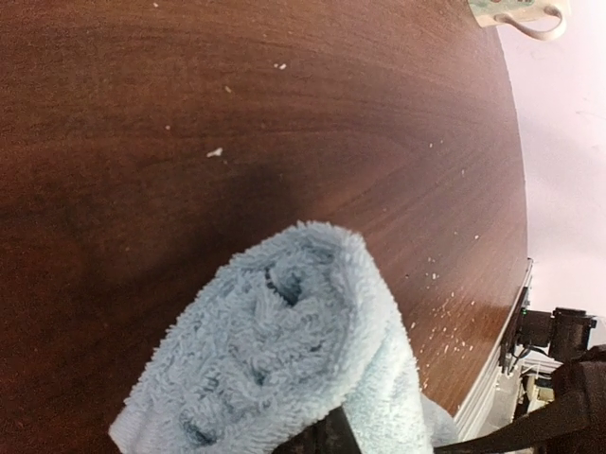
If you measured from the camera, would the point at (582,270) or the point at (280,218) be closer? the point at (280,218)
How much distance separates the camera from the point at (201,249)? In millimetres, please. ~95 mm
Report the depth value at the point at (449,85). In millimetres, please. ~236 mm
